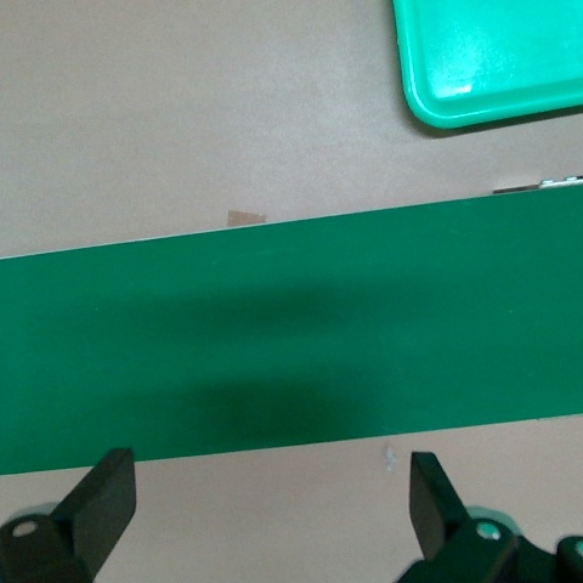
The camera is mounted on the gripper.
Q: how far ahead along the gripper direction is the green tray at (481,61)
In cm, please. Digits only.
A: 19
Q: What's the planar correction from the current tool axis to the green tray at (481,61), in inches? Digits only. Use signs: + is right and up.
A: [5, 8]
